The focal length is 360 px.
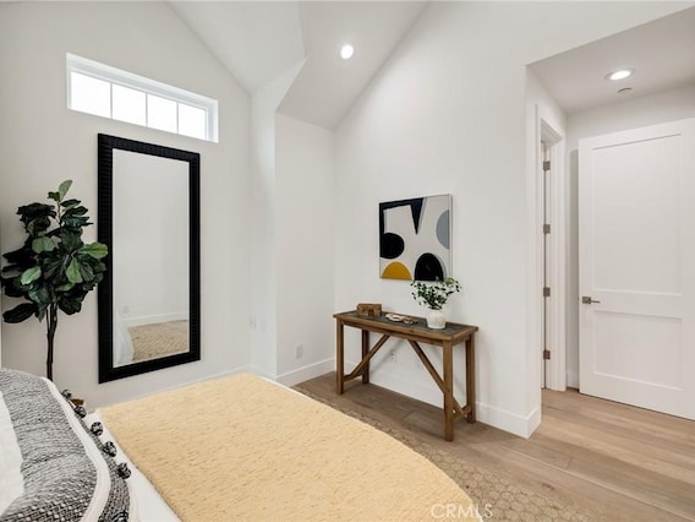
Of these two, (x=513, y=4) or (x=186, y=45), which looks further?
(x=186, y=45)

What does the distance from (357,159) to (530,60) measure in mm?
1667

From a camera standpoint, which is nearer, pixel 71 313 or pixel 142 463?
pixel 142 463

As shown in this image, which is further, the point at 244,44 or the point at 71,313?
the point at 244,44

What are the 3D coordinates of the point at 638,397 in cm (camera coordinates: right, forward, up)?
(236, 297, -111)

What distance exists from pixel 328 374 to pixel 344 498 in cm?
289

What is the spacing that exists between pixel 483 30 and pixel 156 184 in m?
2.89

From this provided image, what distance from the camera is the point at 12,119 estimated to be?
238cm

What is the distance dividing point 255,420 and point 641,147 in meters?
3.48

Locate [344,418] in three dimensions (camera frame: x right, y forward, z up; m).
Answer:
(-0.01, 1.46, -0.64)

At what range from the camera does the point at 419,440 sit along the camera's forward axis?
2.50 m

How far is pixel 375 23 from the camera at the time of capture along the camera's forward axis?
9.98ft

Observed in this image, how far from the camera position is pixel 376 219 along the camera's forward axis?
11.5 ft

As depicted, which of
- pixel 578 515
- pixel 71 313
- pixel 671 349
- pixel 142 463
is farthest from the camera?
pixel 671 349

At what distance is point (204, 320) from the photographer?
3.41 m

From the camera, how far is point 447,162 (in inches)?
117

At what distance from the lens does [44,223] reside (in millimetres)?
2305

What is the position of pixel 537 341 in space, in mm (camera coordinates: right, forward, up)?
(1421, 2723, -600)

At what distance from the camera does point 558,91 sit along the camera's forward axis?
2.93 m

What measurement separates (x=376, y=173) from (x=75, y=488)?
3190mm

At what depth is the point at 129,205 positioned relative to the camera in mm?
2924

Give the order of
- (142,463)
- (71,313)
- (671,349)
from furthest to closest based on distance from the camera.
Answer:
(671,349) → (71,313) → (142,463)

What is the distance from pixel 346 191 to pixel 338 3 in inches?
63.1
